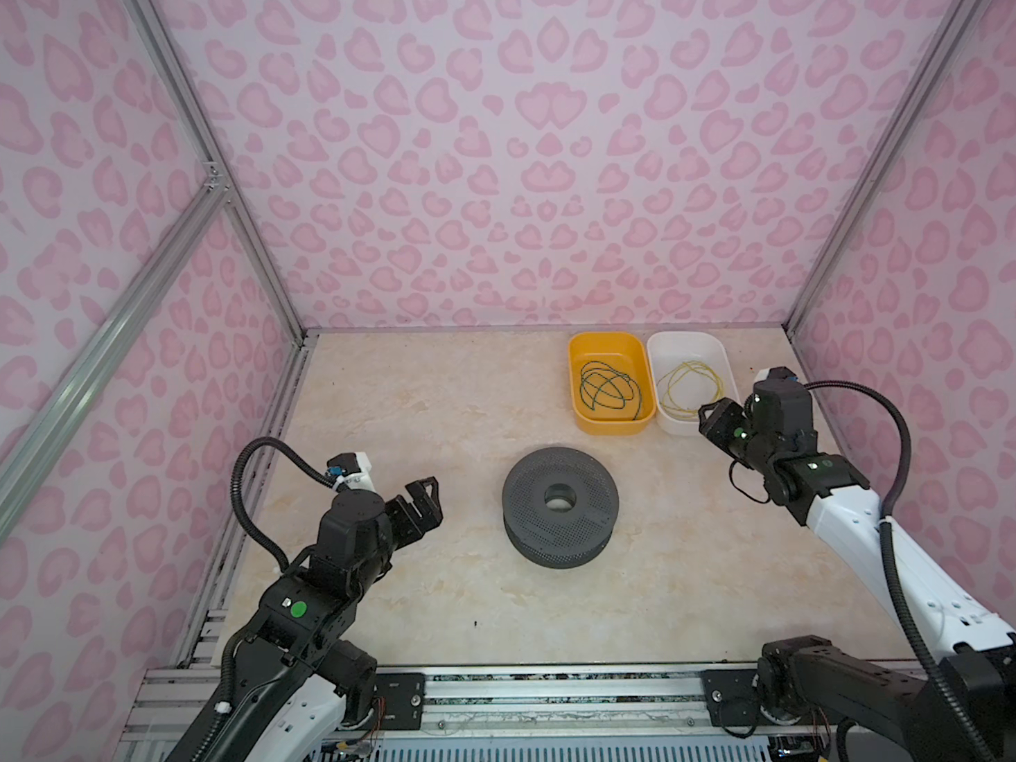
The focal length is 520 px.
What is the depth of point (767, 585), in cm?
86.1
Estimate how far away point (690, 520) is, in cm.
93.0
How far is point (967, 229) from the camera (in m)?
0.80
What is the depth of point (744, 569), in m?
0.87
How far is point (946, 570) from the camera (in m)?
0.84
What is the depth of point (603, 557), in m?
0.89
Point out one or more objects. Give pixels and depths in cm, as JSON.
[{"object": "dark grey cable spool", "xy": [570, 539], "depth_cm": 83.7}, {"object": "green cable", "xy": [601, 384], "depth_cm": 111.1}, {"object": "yellow plastic bin", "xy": [612, 375], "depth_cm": 111.9}]
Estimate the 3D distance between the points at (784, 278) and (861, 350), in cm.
22.8
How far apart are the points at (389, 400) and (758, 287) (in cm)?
86.9
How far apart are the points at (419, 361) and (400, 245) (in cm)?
25.9
